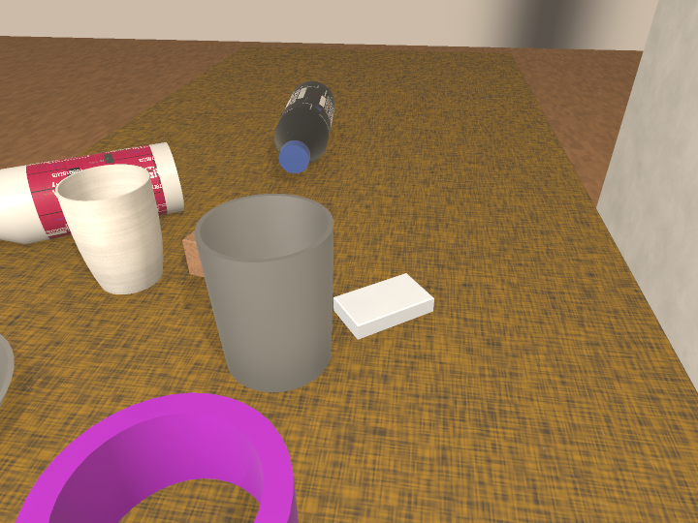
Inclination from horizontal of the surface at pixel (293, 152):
90 deg
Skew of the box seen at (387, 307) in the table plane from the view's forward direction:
62 deg
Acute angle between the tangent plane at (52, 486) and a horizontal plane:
0 deg
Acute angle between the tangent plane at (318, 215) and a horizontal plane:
88 deg
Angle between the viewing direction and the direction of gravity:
56 deg
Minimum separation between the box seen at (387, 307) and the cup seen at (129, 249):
0.134 metres
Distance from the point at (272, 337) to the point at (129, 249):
0.144 metres
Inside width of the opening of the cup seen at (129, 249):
0.057 metres
